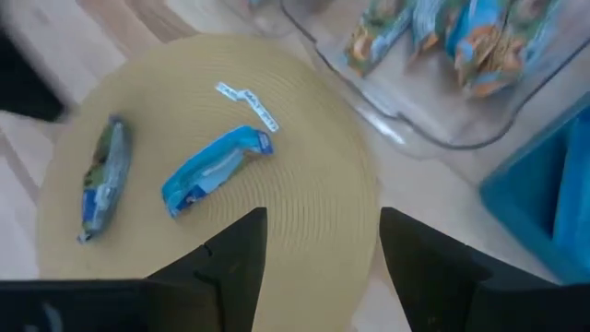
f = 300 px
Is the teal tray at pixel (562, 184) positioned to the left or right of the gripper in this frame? right
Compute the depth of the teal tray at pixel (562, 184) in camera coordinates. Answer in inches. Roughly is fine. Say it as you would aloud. nine inches
